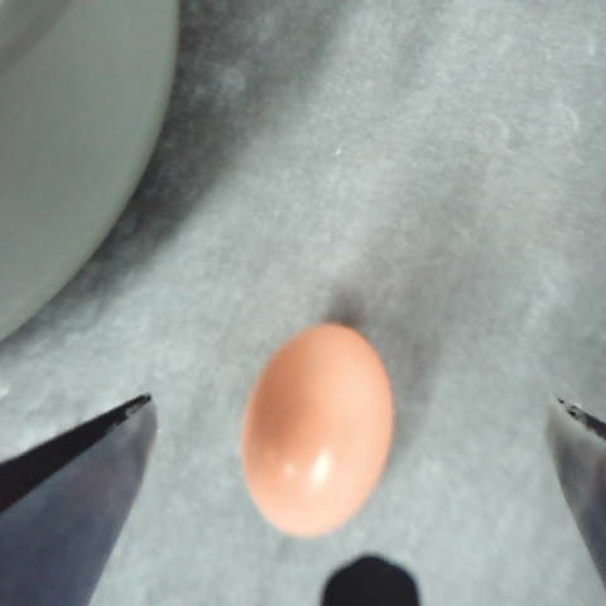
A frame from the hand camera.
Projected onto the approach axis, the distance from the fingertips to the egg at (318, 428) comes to 1.3 centimetres.
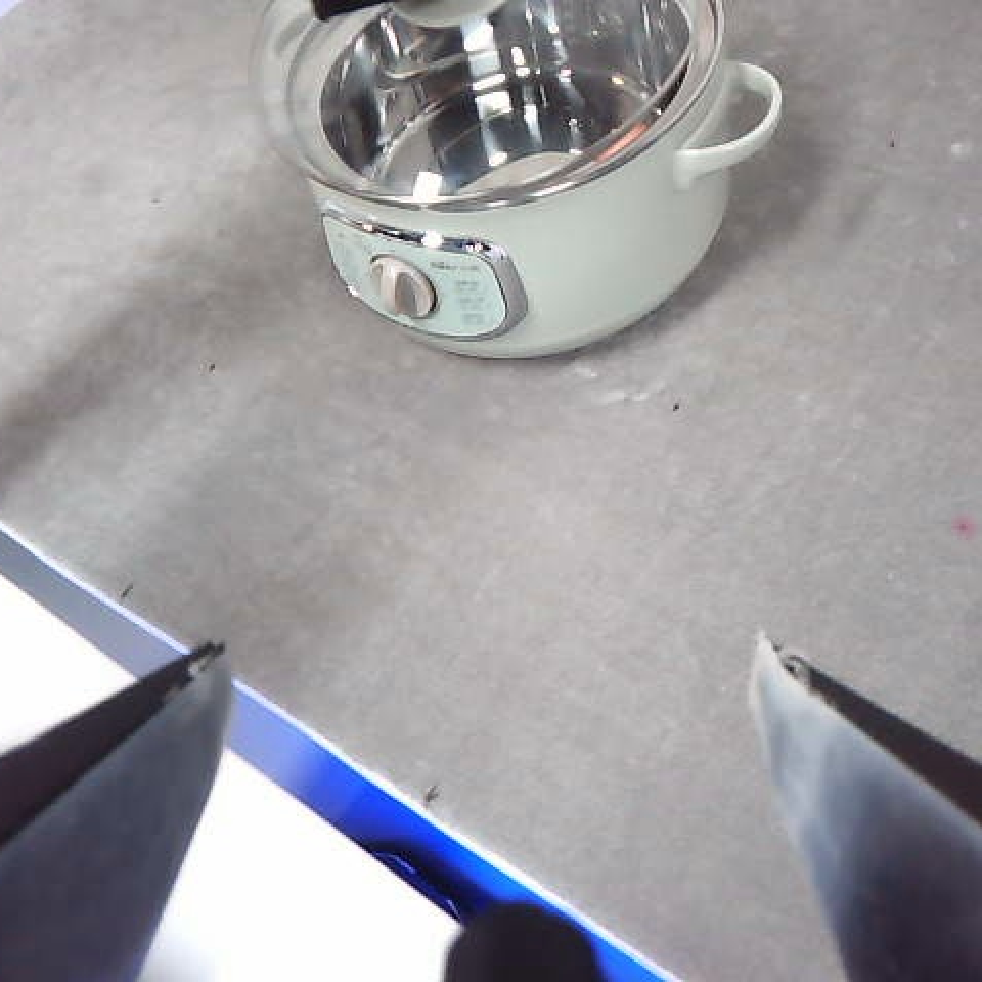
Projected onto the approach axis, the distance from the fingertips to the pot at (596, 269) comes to 37.0 centimetres.
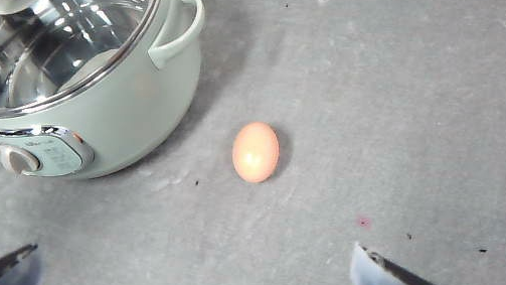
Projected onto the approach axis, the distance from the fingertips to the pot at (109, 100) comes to 25.5 centimetres.
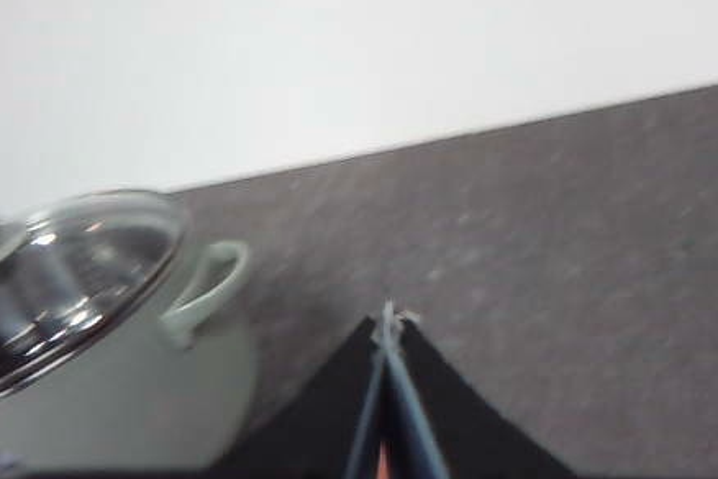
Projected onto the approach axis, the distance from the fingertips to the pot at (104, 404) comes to 19.1 centimetres.
